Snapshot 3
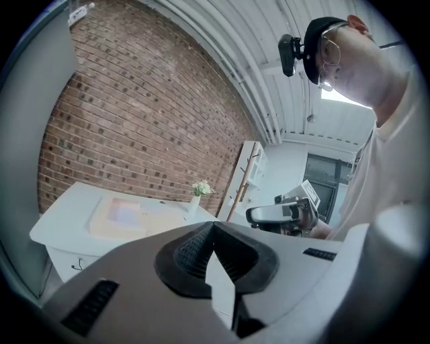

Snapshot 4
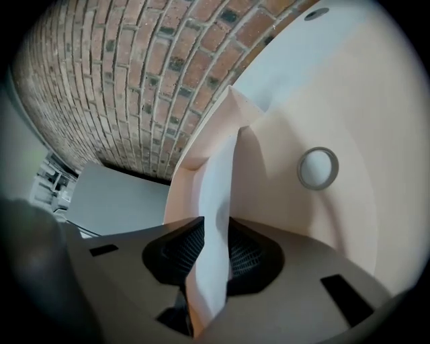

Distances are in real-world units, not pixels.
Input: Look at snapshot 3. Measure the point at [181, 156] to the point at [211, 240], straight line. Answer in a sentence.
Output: In the real scene, the point at [181, 156] and the point at [211, 240] are separated by 99.3 cm, point to point.
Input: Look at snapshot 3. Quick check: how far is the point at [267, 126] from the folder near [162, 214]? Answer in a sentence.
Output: The folder near [162, 214] lies at a distance from the point at [267, 126] of about 256.1 cm.
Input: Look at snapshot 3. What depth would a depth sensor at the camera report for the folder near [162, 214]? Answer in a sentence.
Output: From where the picture was taken, the folder near [162, 214] is about 66.6 cm away.
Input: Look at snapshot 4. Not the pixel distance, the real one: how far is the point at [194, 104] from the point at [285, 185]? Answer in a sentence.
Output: The real-world distance between the point at [194, 104] and the point at [285, 185] is approximately 35.8 cm.
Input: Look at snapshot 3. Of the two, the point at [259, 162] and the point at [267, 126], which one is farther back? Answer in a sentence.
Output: Looking at the point at [259, 162] and the point at [267, 126], the one further back is the point at [267, 126].
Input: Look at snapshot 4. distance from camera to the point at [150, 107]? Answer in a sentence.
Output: The distance from the camera to the point at [150, 107] is 30.6 cm.
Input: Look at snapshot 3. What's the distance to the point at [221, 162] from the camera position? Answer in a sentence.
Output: In camera coordinates, the point at [221, 162] has a depth of 147.7 cm.
